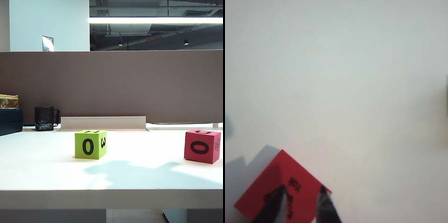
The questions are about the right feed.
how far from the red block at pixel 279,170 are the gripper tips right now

7.5 cm

